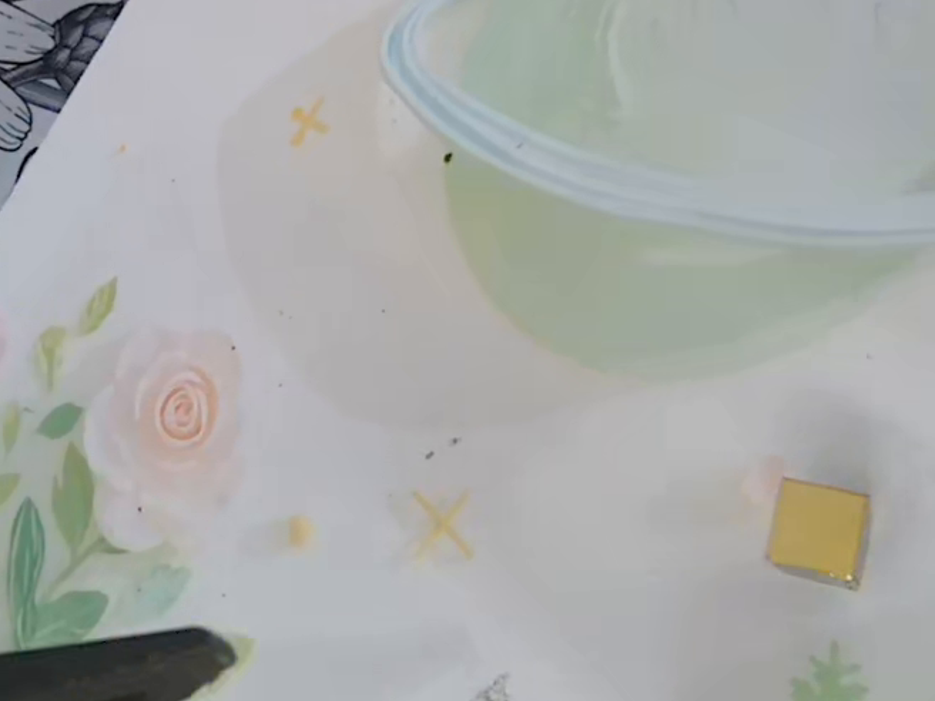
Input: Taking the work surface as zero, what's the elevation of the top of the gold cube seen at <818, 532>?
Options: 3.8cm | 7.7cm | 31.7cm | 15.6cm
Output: 3.8cm
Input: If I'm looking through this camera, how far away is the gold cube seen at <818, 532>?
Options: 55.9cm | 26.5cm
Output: 26.5cm
